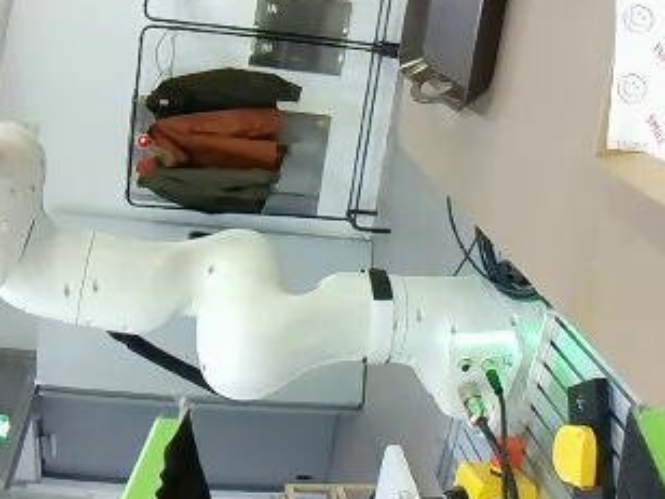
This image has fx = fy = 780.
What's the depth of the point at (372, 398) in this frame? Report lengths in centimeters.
about 448.5 centimeters
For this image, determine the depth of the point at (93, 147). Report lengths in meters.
about 4.176 meters
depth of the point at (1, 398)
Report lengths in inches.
about 168.7 inches
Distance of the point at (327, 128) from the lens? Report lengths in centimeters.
about 430.8 centimeters
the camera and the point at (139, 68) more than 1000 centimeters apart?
no
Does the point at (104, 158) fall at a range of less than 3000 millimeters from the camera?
no
